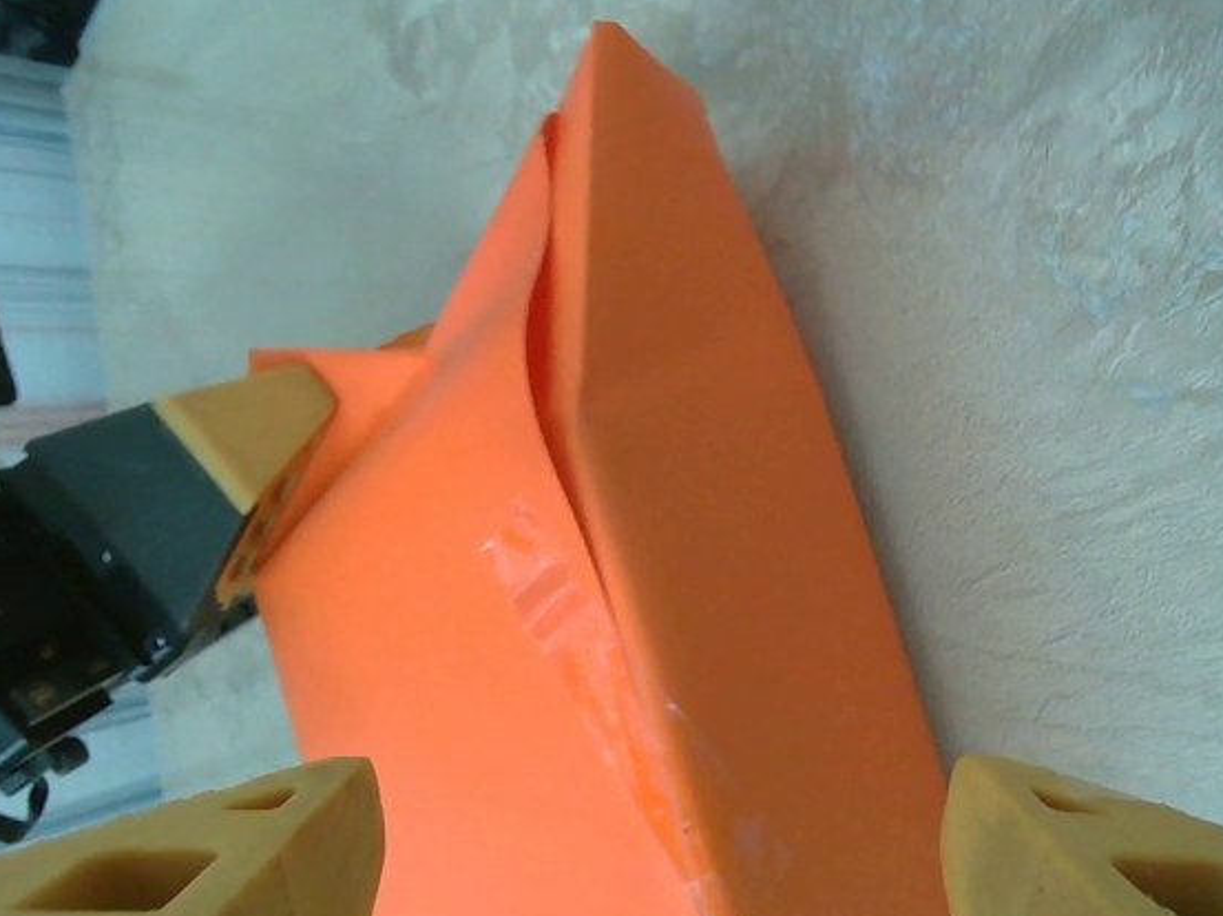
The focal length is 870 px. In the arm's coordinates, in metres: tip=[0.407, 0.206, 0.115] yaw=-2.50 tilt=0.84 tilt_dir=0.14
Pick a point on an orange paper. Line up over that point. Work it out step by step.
Orange paper: at (571, 587)
Going straight down, the gripper lands at: (1044, 622)
Gap right in the image ≈ -0.047 m
Gap up in the image ≈ 0.011 m
Image right, in the arm's axes = (cos(yaw), sin(yaw)) = (cos(-2.50), sin(-2.50)) = (-0.801, -0.598)
Image up, in the arm's axes = (-sin(yaw), cos(yaw)) = (0.598, -0.801)
Move = gap right × image right + gap up × image up = -0.047 × (-0.801, -0.598) + 0.011 × (0.598, -0.801) = (0.044, 0.019) m
New position = tip + move = (0.407, 0.206) + (0.044, 0.019) = (0.451, 0.225) m
Length of the move = √(0.044² + 0.019²) = 0.048 m
Lined up before moving (within 0.02 m)? 0.048 ≥ 0.02, so no
